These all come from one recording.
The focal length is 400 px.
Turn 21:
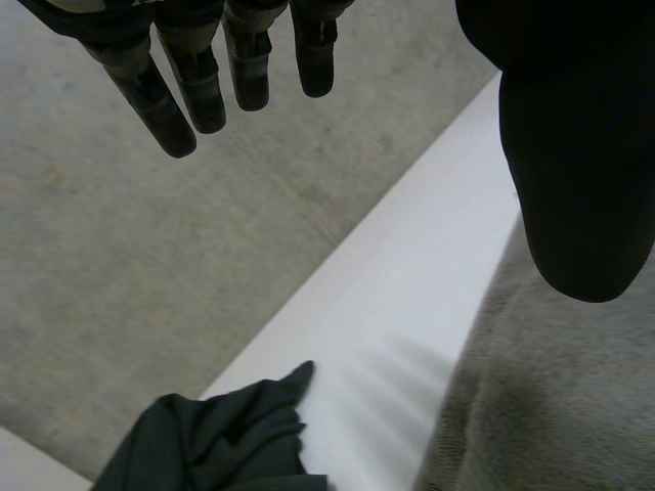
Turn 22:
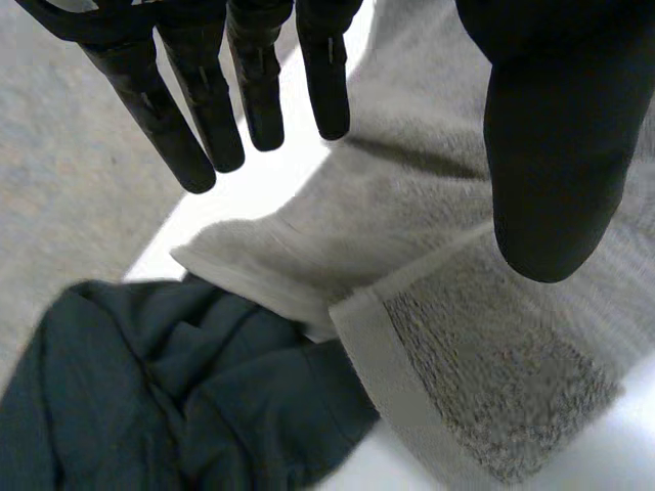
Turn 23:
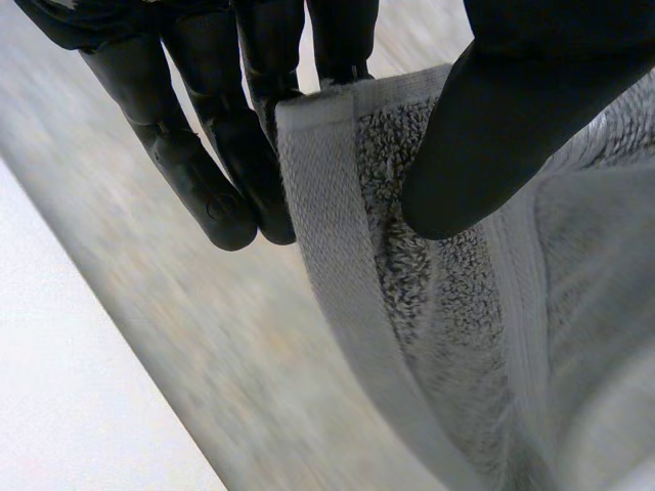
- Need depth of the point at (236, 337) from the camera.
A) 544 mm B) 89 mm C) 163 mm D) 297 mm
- A
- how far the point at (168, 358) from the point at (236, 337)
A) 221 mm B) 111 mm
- B
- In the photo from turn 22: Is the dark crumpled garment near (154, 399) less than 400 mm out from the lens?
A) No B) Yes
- B
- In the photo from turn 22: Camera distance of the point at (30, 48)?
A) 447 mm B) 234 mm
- A
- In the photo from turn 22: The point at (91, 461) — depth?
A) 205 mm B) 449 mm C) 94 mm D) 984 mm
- A
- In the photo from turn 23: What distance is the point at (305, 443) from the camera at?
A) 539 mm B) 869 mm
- A
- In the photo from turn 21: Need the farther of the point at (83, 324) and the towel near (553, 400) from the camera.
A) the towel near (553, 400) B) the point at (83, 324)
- B
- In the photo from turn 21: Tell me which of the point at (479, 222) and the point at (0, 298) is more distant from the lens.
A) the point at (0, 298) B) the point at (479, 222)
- A
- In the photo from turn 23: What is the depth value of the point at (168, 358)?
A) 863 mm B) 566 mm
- B
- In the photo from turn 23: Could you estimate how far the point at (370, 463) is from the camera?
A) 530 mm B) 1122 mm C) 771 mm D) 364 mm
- A
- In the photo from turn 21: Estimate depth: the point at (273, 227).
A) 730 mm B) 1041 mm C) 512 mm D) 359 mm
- A
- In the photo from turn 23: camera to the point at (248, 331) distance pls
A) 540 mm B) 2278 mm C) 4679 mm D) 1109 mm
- A
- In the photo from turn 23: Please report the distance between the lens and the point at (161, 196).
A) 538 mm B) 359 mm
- A
